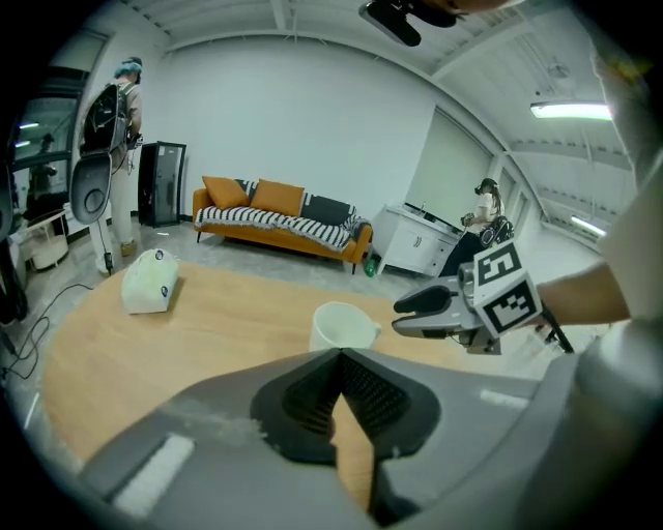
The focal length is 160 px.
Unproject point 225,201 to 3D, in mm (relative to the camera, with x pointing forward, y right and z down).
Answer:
(1167, -1016, -633)

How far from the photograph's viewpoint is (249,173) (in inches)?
60.58

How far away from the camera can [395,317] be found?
1.439 ft

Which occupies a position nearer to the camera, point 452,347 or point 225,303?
point 225,303

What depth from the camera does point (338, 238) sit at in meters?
1.385

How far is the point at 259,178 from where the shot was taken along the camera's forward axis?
1.590 m

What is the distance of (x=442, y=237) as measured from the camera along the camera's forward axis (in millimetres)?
1697

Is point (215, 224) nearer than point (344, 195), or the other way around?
point (215, 224)

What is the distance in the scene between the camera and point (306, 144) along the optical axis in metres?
1.474

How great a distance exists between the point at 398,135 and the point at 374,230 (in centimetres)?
127.7

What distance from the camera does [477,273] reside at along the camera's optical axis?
5.82 inches

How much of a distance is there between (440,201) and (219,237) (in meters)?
3.082

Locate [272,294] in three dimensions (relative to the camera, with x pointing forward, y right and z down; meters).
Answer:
(0.365, -0.159, 0.058)

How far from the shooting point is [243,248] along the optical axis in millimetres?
1450

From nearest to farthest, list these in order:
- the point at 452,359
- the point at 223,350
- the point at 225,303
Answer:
the point at 223,350, the point at 225,303, the point at 452,359

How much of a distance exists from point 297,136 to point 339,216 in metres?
1.076

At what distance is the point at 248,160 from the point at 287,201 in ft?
2.486

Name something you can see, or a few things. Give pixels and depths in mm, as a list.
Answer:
- white cabinet [414,239]: 1676 mm
- striped throw [279,217]: 1300 mm
